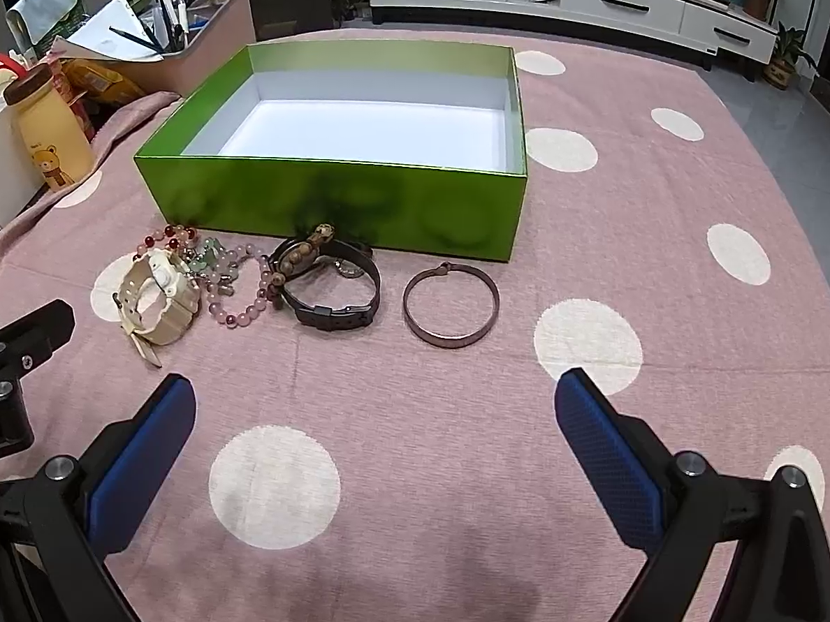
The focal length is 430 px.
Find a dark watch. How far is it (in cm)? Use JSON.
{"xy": [319, 316], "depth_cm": 24.7}
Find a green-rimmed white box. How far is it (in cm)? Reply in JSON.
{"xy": [397, 143], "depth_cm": 38.1}
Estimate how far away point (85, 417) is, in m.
0.221
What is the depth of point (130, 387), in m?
0.236
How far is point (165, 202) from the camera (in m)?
0.312
